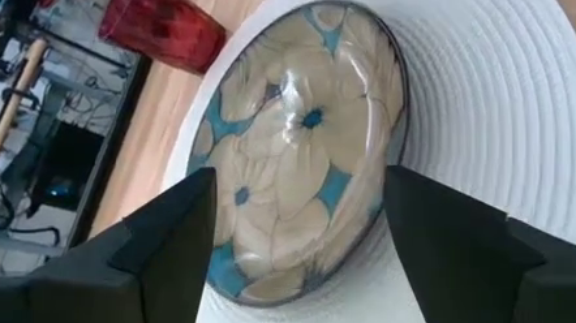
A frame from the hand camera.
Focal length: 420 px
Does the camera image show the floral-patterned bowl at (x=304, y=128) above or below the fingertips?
above
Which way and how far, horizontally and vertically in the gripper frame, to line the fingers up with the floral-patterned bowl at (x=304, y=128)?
right: 0.7 inches; down: 2.4 inches
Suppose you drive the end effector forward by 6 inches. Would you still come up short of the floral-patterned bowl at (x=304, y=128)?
yes
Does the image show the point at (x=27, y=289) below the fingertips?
yes
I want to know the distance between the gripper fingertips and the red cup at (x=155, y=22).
roughly 14.0 inches
